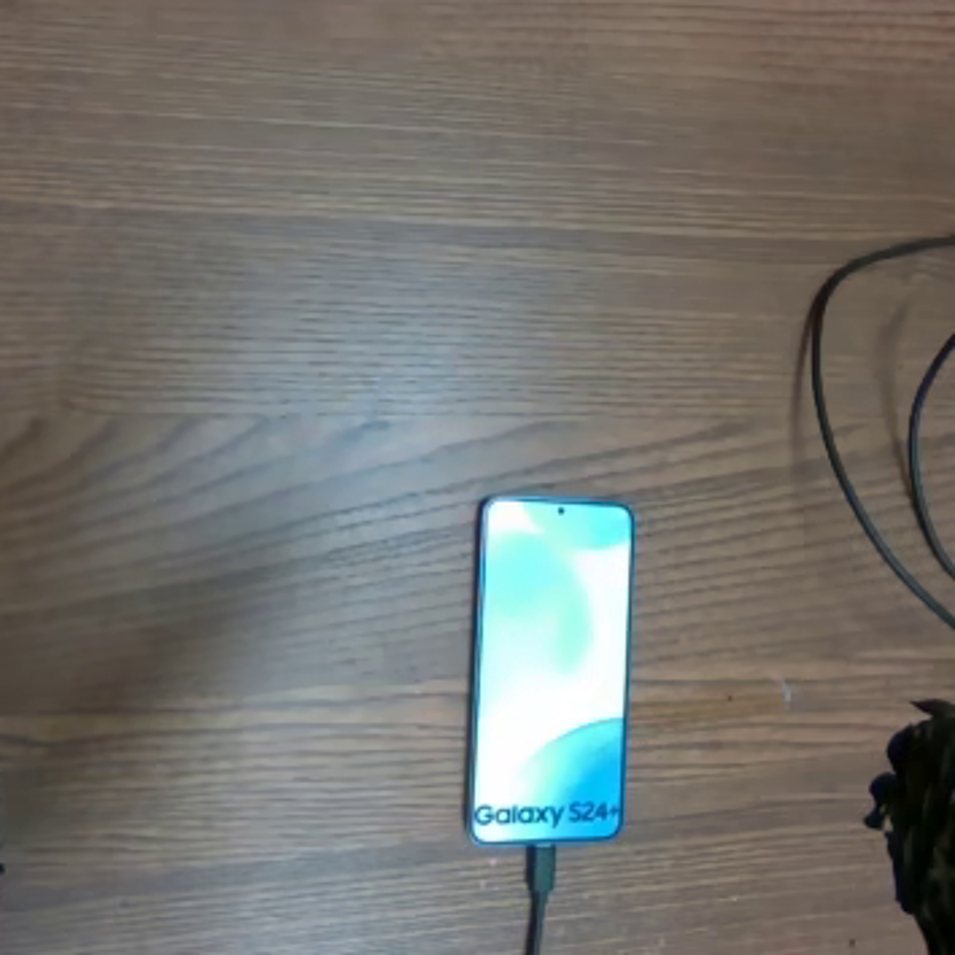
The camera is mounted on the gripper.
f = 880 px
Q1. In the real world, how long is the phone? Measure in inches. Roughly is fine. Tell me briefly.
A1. Maybe 6in.

